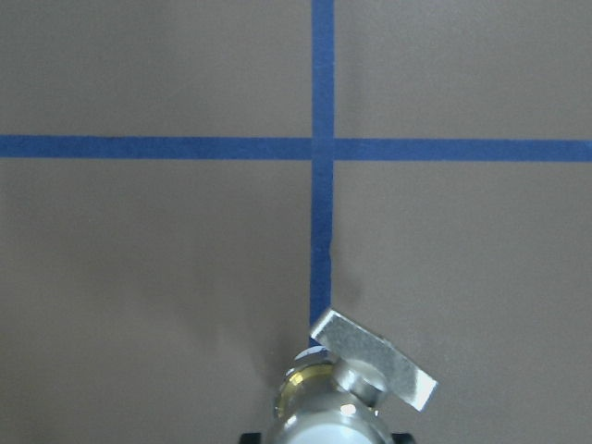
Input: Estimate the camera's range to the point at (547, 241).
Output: about 200 millimeters
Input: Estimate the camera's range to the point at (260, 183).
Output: about 195 millimeters
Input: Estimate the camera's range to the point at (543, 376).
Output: about 207 millimeters
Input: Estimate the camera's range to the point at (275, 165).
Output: about 194 millimeters
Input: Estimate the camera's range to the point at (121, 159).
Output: about 192 millimeters
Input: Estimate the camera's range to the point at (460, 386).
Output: about 207 millimeters
